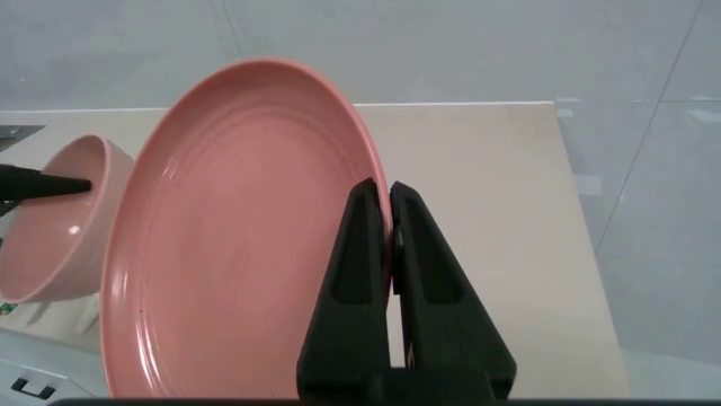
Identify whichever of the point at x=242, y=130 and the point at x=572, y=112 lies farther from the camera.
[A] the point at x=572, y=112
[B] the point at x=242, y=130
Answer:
A
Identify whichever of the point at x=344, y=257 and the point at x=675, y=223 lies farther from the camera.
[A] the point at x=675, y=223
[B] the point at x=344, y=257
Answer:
A
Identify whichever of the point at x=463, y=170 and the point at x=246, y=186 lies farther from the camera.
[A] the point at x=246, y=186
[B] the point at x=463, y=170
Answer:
B
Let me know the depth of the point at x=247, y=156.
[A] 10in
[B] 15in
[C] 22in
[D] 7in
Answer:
D
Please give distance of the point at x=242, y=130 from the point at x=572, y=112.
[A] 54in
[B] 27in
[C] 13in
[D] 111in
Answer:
B
